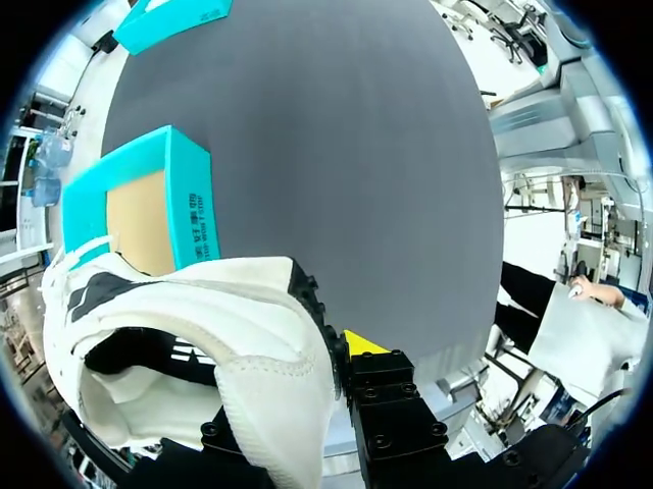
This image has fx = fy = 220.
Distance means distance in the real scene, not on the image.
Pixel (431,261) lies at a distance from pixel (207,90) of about twenty-two inches.
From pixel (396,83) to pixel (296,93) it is eight inches.
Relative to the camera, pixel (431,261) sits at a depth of sixteen inches.
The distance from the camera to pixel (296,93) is twelve inches.
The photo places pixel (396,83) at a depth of thirteen inches.
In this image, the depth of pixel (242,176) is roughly thirteen inches.
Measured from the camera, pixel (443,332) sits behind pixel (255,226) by four inches.
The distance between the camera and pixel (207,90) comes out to eleven inches.
